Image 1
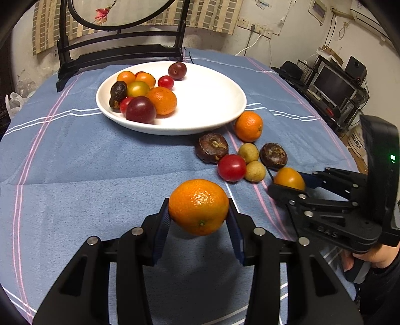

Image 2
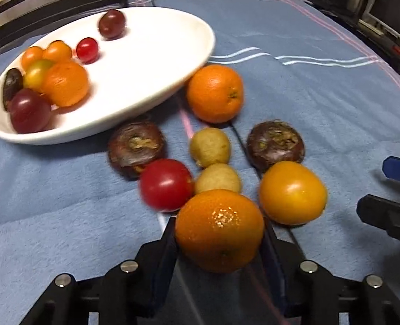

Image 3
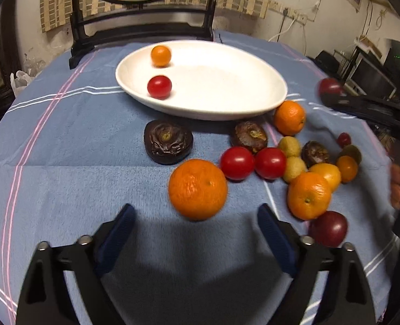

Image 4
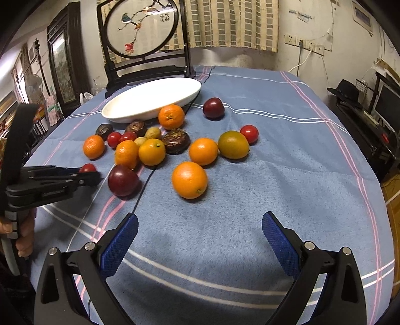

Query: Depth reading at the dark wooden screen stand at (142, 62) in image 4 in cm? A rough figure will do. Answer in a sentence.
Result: The dark wooden screen stand at (142, 62) in image 4 is at a depth of 45 centimeters.
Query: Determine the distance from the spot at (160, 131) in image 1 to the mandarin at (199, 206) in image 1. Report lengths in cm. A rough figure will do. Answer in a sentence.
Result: A straight line from the spot at (160, 131) in image 1 to the mandarin at (199, 206) in image 1 would be 10 centimeters long.
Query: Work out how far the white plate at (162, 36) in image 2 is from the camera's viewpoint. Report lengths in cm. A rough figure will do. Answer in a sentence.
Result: From the look of it, the white plate at (162, 36) in image 2 is 25 centimeters from the camera.
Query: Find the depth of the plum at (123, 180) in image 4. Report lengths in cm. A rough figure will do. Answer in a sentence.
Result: From the look of it, the plum at (123, 180) in image 4 is 16 centimeters from the camera.
